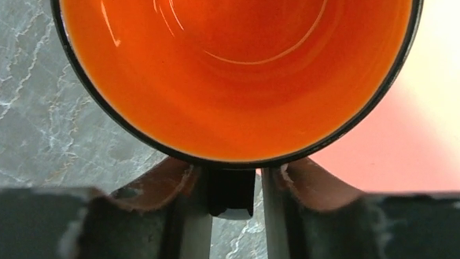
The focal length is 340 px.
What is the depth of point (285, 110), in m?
0.103
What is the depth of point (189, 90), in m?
0.113
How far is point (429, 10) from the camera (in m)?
0.157
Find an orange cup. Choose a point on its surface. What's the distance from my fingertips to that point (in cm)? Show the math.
Where the fingertips would meet: pixel (237, 125), depth ≈ 14.9 cm
Orange cup: pixel (233, 19), depth ≈ 15.0 cm
Ahead = object depth - fingertip depth = 15.0 - 14.9 = 0.1 cm
Right of the fingertips ≈ -0.2 cm
Down from the fingertips ≈ -4.7 cm
Straight-line distance = √(ahead² + right² + down²) = √(0.1² + (-0.2)² + (-4.7)²) = 4.7 cm
